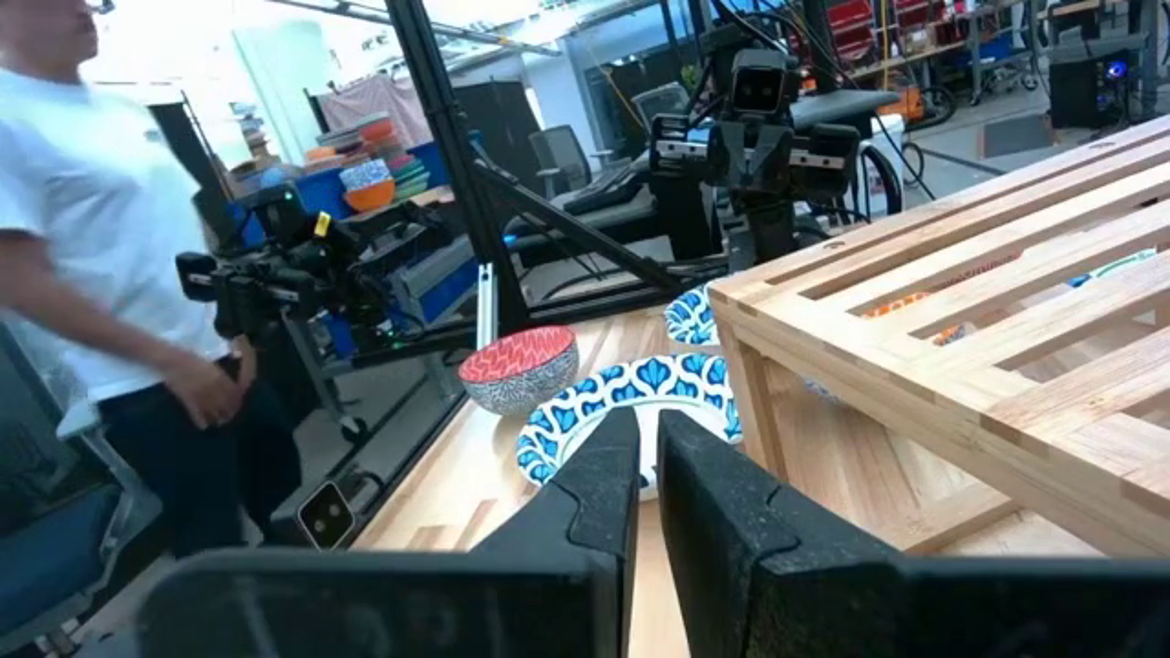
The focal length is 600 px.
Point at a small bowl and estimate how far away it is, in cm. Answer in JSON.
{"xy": [521, 368], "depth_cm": 57.7}
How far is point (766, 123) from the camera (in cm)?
54.9
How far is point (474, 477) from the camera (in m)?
0.52
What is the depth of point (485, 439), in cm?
59.4
